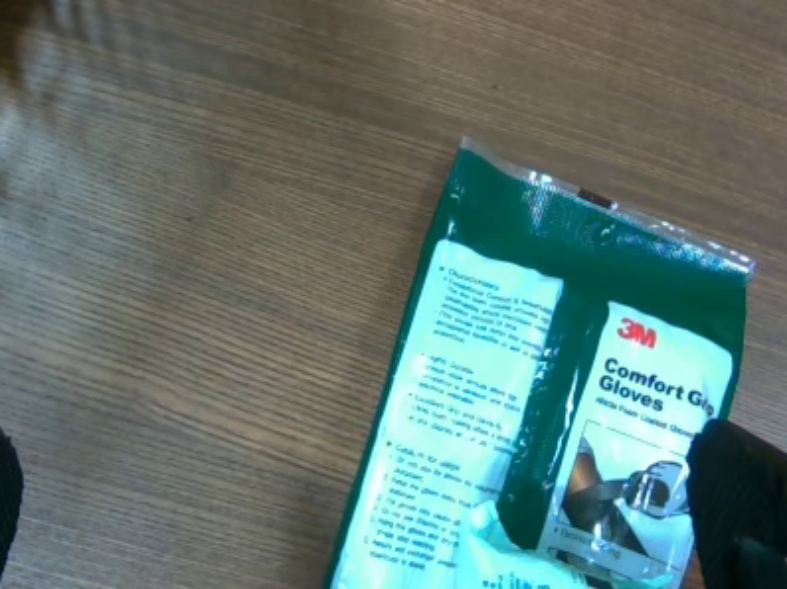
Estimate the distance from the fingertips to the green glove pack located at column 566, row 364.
Around 0.167 meters to the green glove pack located at column 566, row 364.
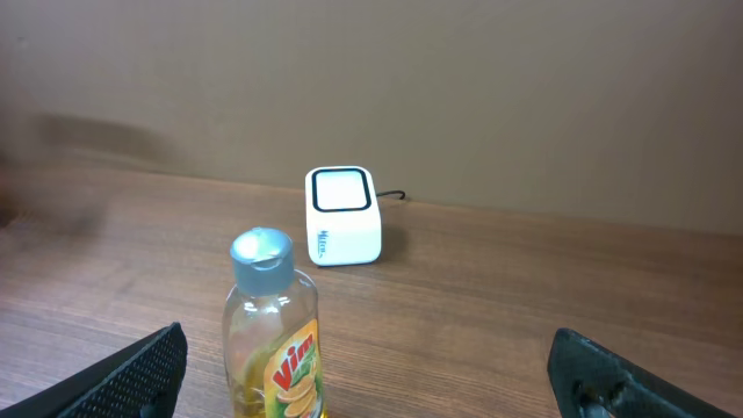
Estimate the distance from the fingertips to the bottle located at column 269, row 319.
Around 0.118 meters to the bottle located at column 269, row 319.
